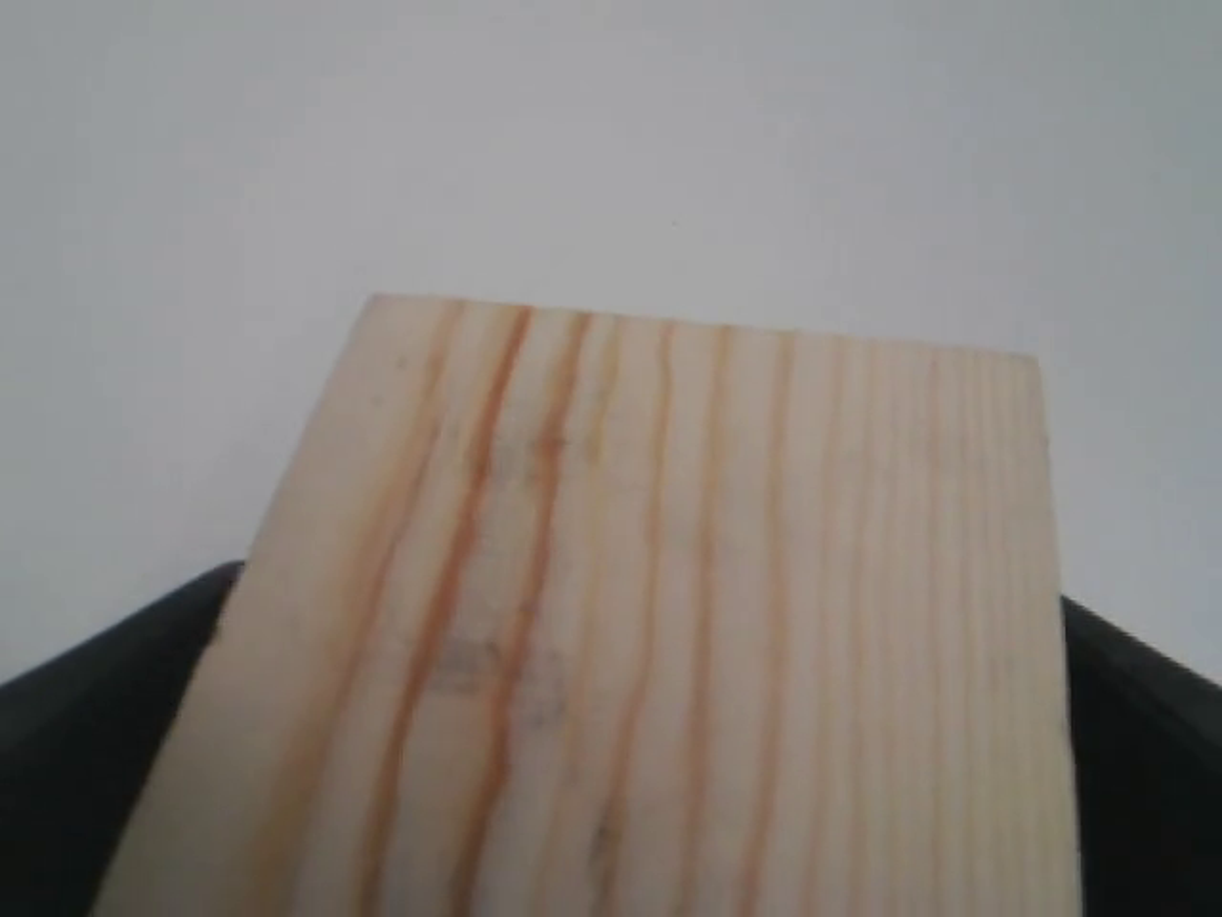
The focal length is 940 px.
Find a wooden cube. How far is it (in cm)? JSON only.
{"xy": [631, 631], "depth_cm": 8.8}
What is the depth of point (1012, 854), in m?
0.076
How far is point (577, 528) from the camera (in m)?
0.095
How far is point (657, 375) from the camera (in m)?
0.105
